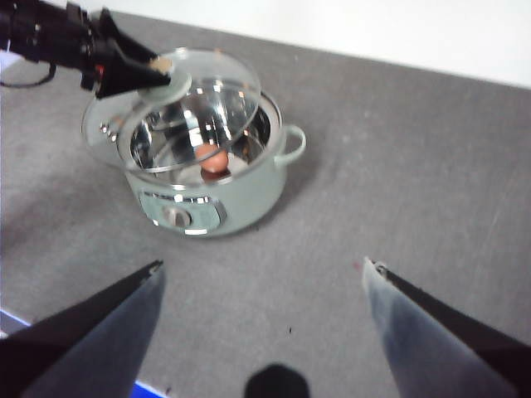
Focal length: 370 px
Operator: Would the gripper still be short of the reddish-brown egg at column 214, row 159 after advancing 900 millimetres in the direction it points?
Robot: No
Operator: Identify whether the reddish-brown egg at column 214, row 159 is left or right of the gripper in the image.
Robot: Left
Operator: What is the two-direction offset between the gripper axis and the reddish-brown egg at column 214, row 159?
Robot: Left: 82 millimetres; down: 72 millimetres
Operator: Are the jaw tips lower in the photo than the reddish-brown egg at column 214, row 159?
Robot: Yes
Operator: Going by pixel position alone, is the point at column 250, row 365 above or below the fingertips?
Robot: Below
